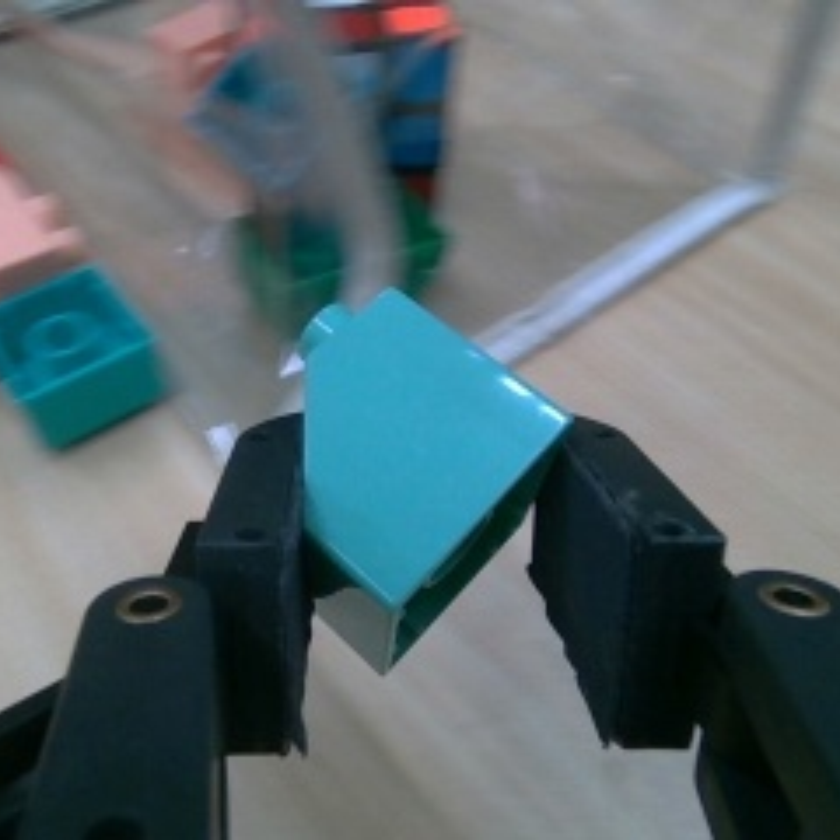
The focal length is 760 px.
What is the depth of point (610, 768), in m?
0.14
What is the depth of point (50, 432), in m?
0.17
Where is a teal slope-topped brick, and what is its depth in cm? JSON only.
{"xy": [418, 442], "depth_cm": 7.7}
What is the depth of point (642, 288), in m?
0.22
